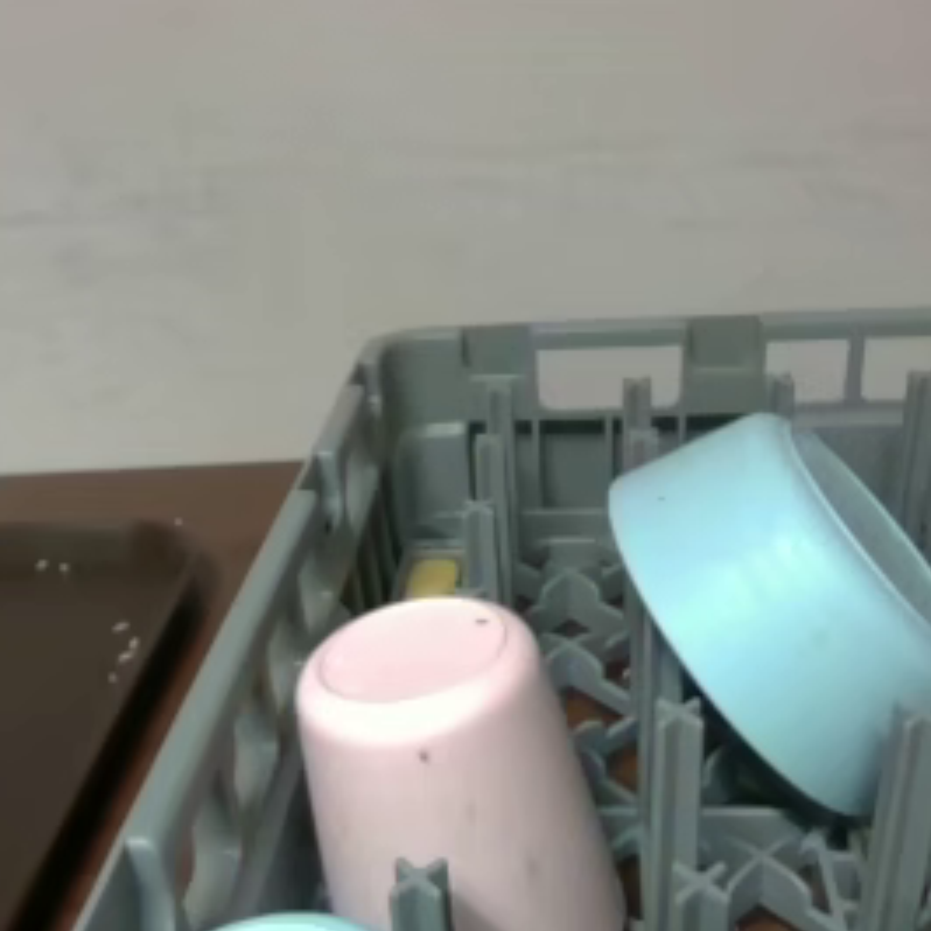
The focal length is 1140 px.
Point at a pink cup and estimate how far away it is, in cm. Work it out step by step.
Pixel: (435, 740)
Edges: (324, 856), (581, 773)
Apparent span = √((581 - 324)² + (856 - 773)²) = 270 px
Real span ≈ 6.2 cm
Depth = focal length × real span / apparent span = 1140 × 6.2 / 270 = 26.2 cm
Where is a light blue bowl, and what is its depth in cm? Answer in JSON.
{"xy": [799, 603], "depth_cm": 27.4}
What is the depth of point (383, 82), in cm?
52.9
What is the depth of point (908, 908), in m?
0.271
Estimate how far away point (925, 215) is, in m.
0.545
